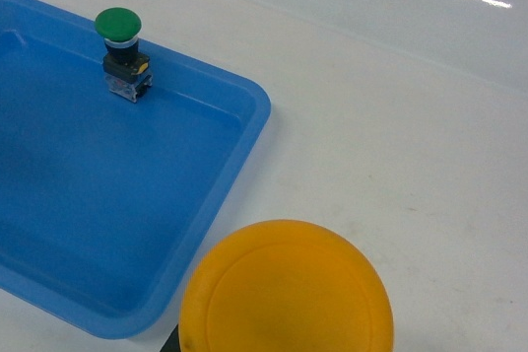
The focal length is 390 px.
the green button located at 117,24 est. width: 1.5 inches.
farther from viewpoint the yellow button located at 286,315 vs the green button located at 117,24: The green button.
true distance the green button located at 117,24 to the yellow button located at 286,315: 13.0 inches.
